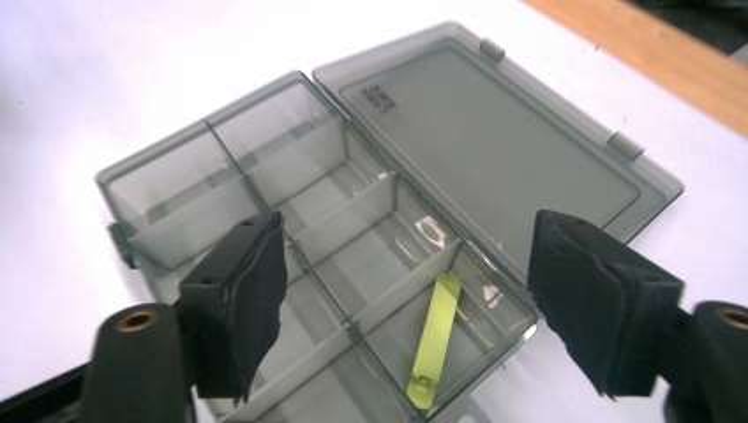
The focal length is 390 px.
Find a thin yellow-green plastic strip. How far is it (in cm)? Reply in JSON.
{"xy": [434, 339], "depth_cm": 18.7}
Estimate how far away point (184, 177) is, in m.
0.236
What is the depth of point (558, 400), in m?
0.183
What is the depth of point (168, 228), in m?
0.192
